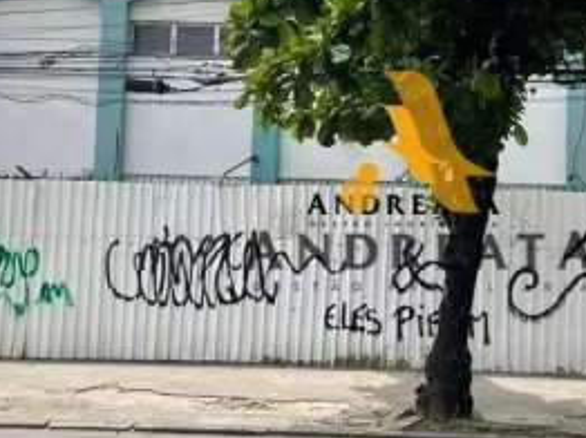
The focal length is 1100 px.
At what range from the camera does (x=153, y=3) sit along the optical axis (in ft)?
80.1

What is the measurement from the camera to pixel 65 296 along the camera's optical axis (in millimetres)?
16499

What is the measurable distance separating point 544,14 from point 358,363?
673 cm

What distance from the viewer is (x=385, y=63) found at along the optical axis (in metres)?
10.6

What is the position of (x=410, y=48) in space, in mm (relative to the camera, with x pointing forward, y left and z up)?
(9764, -1052, 1536)

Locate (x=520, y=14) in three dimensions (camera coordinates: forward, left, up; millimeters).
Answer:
(10517, -2214, 2002)

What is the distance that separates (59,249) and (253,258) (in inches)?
113

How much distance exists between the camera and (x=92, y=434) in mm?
11347

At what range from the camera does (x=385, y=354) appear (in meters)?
15.7

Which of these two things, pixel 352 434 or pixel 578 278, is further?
pixel 578 278

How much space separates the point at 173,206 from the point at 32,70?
360 inches

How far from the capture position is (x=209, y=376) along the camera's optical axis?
14.9m

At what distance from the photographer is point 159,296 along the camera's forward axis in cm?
1631

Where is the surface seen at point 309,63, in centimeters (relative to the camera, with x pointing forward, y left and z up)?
(1084, -17, 153)

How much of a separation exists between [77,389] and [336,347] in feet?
12.5

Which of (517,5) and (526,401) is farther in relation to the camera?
(526,401)

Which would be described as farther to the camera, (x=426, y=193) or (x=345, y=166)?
(x=345, y=166)

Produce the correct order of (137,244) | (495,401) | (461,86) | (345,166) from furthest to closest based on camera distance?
1. (345,166)
2. (137,244)
3. (495,401)
4. (461,86)

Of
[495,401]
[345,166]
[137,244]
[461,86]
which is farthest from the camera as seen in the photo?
[345,166]

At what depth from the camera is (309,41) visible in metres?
10.8

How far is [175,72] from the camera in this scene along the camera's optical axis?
79.4 ft

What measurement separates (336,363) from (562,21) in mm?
6732

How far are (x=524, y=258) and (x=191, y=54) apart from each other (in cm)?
1127
